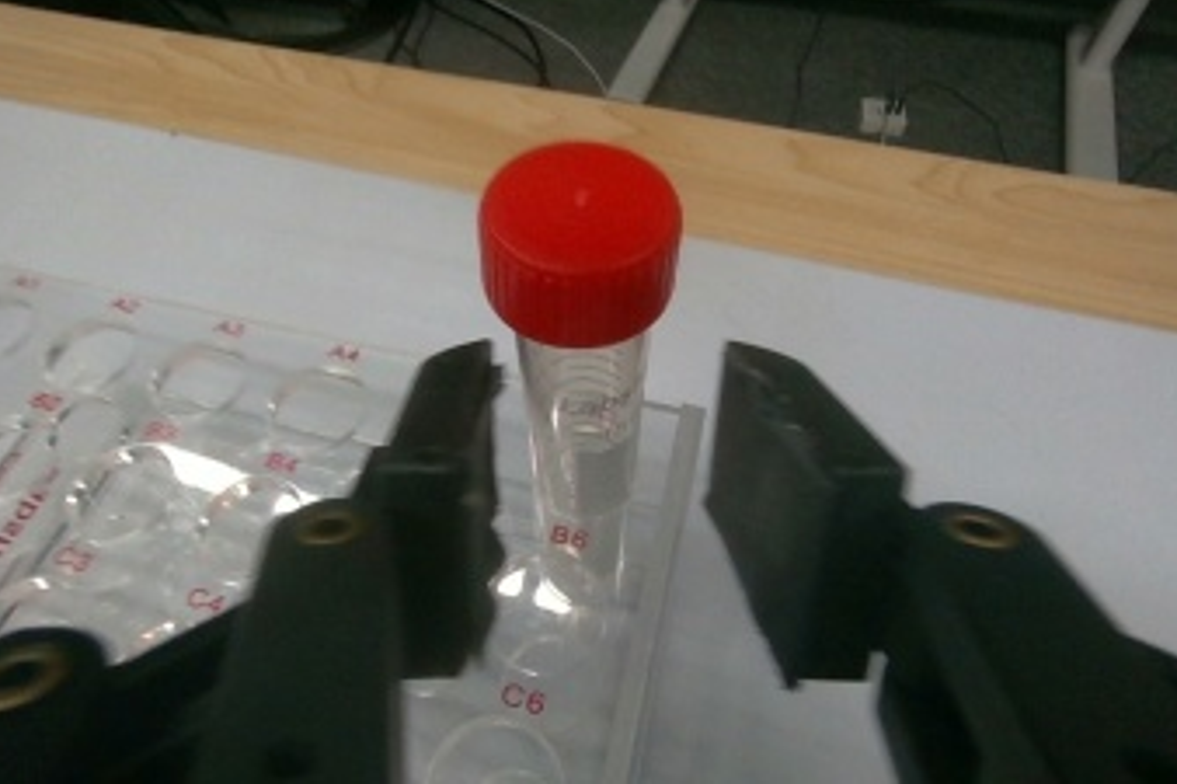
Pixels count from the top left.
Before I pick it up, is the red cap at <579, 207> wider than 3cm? No
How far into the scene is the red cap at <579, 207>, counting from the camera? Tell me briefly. From the viewpoint of this photo, the red cap at <579, 207> is 3.0in away.
